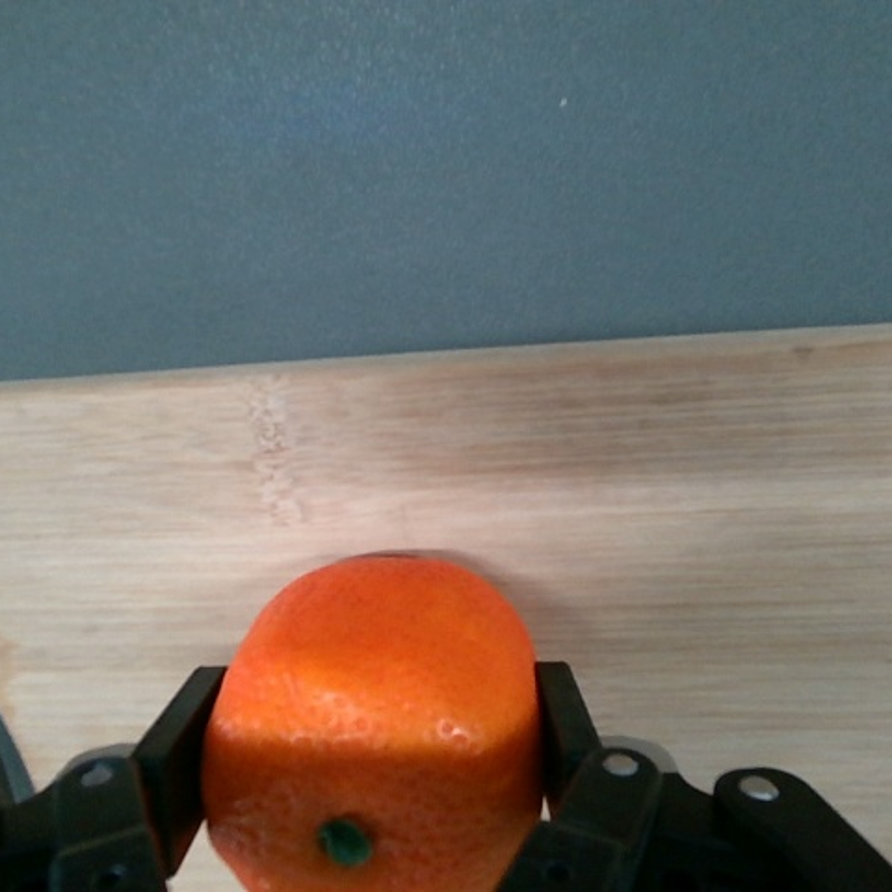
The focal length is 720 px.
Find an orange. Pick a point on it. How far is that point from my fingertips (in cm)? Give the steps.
Where the fingertips would meet: pixel (384, 726), depth ~ 16.4 cm
Orange: pixel (370, 725), depth ~ 12.1 cm
Forward = object depth - fingertip depth = 12.1 - 16.4 = -4.3 cm
Right of the fingertips ~ 0.0 cm
Down from the fingertips ~ -1.7 cm
Total distance = sqrt(forward**2 + right**2 + down**2) = sqrt((-4.3)**2 + 0.0**2 + (-1.7)**2) = 4.6 cm
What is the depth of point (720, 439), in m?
0.150
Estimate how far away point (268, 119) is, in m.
0.152
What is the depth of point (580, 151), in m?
0.147
